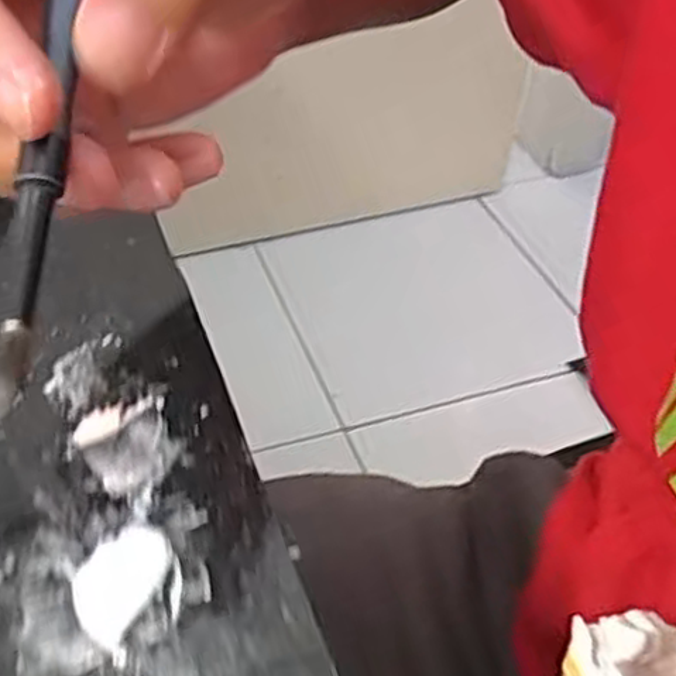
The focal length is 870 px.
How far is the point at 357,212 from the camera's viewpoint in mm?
1449

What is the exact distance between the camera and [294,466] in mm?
1146

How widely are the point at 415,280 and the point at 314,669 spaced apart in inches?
54.33

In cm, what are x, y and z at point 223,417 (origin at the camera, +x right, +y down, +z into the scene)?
(-3.0, 2.0, 22.8)

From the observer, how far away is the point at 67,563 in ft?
0.646

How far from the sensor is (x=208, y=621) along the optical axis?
0.628 feet

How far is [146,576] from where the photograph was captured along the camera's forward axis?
19.6 centimetres

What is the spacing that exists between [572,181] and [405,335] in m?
0.386

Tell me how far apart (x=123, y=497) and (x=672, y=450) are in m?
0.185

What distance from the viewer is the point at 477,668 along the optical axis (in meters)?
0.402

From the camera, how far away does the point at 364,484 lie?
0.539 m

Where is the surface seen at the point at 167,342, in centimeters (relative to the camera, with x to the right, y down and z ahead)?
(-4.8, 0.1, 24.3)

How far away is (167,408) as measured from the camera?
8.98 inches

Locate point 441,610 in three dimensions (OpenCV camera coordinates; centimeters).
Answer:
(4.2, 11.9, 42.3)

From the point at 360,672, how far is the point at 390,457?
0.804 meters

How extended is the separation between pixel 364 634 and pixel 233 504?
21.4cm

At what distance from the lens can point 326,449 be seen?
116.9 cm
